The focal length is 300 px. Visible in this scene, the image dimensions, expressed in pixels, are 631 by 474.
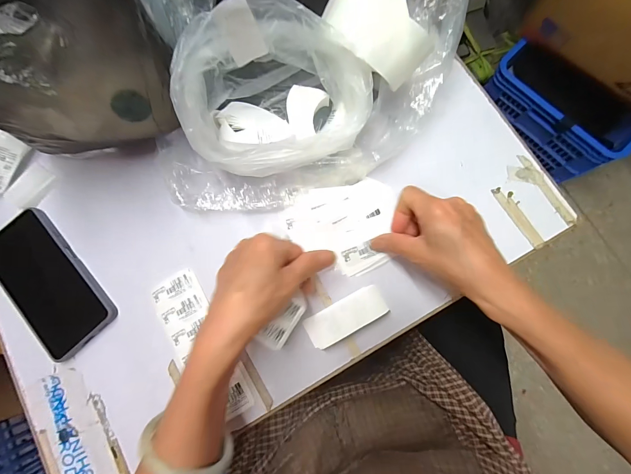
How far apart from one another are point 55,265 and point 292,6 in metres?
0.35

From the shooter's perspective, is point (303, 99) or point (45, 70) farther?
point (303, 99)

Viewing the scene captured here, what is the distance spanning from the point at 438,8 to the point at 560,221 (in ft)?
0.82

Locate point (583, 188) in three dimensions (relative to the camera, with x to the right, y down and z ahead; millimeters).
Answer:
(934, -169, 1025)

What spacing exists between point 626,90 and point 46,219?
120.2 centimetres

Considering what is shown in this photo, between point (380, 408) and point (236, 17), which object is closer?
point (236, 17)

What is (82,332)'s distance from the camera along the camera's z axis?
0.32 m

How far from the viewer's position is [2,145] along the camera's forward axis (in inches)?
13.58

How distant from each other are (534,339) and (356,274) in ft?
0.53

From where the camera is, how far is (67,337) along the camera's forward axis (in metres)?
0.32

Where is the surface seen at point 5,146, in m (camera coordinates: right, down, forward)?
(-0.350, -0.103, 0.347)

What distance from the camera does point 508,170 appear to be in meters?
0.33

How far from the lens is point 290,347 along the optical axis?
0.32 m

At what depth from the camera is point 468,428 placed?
1.103 feet

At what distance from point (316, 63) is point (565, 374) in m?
0.33

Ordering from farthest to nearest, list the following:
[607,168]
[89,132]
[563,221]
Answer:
1. [607,168]
2. [563,221]
3. [89,132]

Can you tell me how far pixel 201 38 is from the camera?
0.23 meters

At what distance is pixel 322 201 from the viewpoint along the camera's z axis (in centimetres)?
32.2

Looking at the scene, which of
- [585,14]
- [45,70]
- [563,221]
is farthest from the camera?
[585,14]

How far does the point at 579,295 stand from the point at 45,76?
1.36 m

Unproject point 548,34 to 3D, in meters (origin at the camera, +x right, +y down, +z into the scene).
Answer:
(0.615, -0.533, 0.769)

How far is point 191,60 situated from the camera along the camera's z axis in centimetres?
23.9
